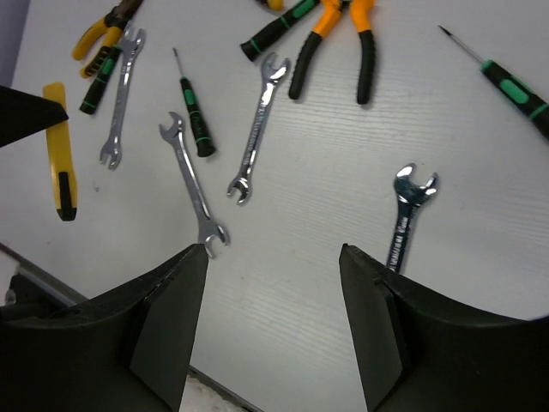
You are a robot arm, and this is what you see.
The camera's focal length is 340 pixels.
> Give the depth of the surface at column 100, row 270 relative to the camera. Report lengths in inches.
16.5 inches
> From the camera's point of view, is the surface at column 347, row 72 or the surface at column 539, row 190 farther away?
the surface at column 347, row 72
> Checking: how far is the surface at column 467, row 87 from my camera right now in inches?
9.8 inches
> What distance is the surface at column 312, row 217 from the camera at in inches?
11.7 inches
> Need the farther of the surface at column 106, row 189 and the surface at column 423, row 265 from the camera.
the surface at column 106, row 189
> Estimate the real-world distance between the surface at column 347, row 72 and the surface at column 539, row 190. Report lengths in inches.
6.7 inches
